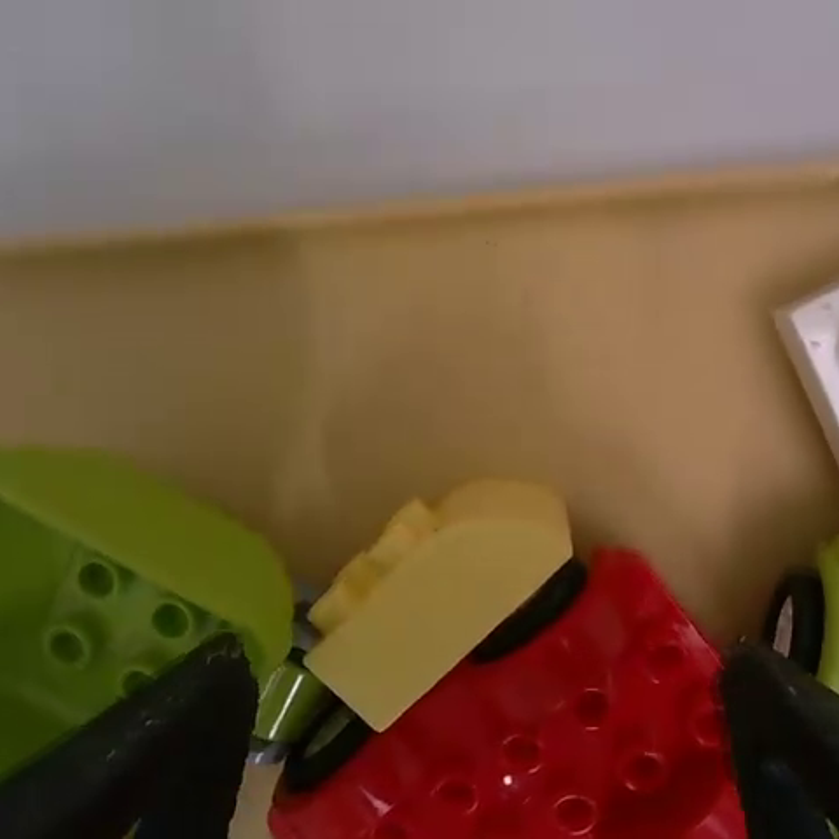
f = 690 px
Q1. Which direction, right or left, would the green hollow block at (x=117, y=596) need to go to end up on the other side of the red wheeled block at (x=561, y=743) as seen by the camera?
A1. Right.

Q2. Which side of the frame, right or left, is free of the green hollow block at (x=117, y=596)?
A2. Right.

